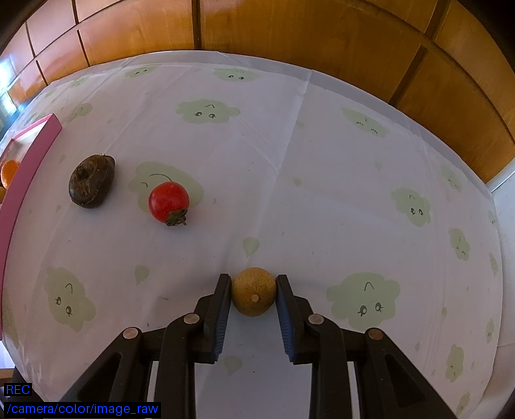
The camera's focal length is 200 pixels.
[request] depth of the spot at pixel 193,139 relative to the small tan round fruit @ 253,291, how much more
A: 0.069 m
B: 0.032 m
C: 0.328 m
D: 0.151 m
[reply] A
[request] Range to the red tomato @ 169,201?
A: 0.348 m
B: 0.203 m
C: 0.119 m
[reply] C
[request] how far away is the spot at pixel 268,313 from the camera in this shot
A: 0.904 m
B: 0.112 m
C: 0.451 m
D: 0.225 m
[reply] B
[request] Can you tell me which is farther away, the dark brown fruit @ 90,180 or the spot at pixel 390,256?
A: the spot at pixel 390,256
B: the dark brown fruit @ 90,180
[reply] A
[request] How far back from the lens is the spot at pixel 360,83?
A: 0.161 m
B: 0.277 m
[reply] B
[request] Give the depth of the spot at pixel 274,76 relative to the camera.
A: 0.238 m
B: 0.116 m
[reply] A
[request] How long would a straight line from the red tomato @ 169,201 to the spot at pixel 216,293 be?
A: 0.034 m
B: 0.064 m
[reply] B
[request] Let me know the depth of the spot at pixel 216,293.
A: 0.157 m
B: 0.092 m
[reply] B
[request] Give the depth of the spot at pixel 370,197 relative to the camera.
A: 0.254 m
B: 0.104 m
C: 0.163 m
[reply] C
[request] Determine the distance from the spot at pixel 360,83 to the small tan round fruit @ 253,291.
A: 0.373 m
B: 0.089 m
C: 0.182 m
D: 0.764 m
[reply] A
